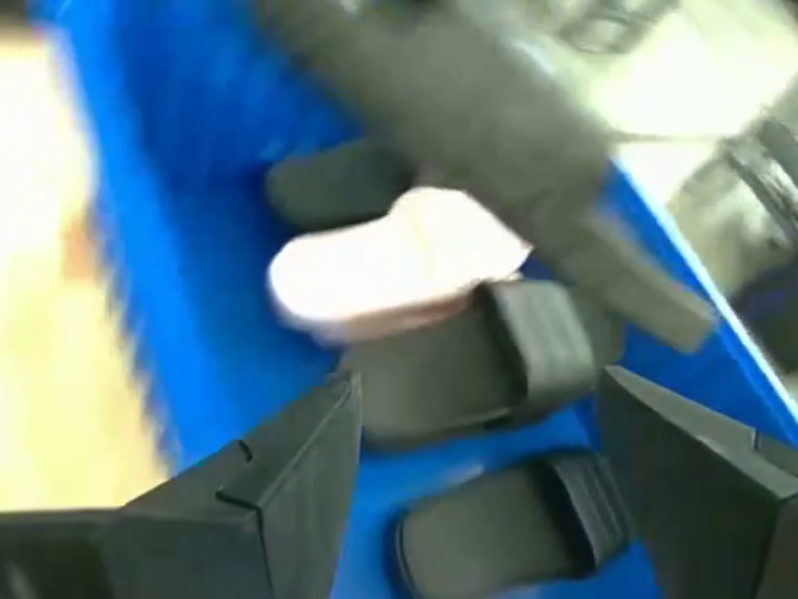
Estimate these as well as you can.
aligned with the pink slide at [394, 258] within 40 mm? Write 1 for yes and 0 for no.
=> 0
how much further forward from the fingertips to the pink slide at [394, 258]
No need to be exact.
=> 360 mm from the fingertips.
